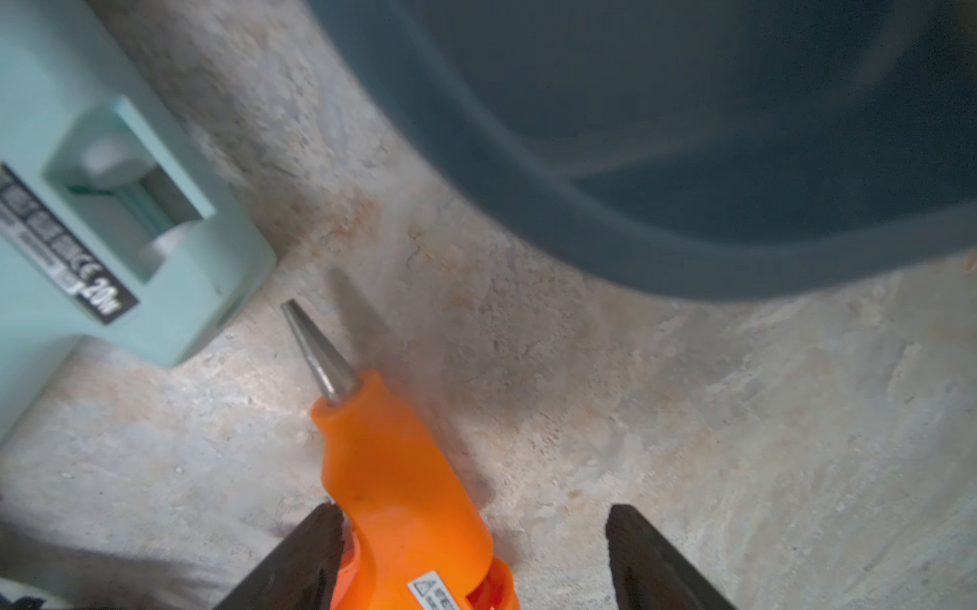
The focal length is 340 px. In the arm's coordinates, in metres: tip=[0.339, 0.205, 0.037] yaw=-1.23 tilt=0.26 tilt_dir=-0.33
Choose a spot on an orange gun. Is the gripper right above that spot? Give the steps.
Orange gun: at (401, 475)
Spot straight below the gripper: (473, 508)
Gap right in the image ~ -0.020 m
Gap up in the image ~ 0.015 m
Image right, in the arm's axes = (cos(yaw), sin(yaw)) = (cos(-1.23), sin(-1.23)) = (0.334, -0.942)
Image up, in the arm's axes = (-sin(yaw), cos(yaw)) = (0.942, 0.334)
Move = gap right * image right + gap up * image up = -0.020 * (0.334, -0.942) + 0.015 * (0.942, 0.334) = (0.007, 0.024) m
Target = tip + move = (0.339, 0.205) + (0.007, 0.024) = (0.346, 0.229) m
Length of the move = sqrt(0.007**2 + 0.024**2) = 0.025 m
Lined up (within 0.02 m)? 0.025 >= 0.02, so no
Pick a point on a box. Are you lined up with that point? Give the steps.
Box: at (688, 131)
Spot straight below the gripper: (473, 508)
Gap right in the image ~ 0.059 m
Gap up in the image ~ 0.097 m
Image right, in the arm's axes = (cos(yaw), sin(yaw)) = (cos(-1.23), sin(-1.23)) = (0.334, -0.942)
Image up, in the arm's axes = (-sin(yaw), cos(yaw)) = (0.942, 0.334)
Move = gap right * image right + gap up * image up = 0.059 * (0.334, -0.942) + 0.097 * (0.942, 0.334) = (0.111, -0.023) m
Target = tip + move = (0.339, 0.205) + (0.111, -0.023) = (0.450, 0.182) m
Length of the move = sqrt(0.111**2 + (-0.023)**2) = 0.113 m
Lined up (within 0.02 m)? 0.113 >= 0.02, so no
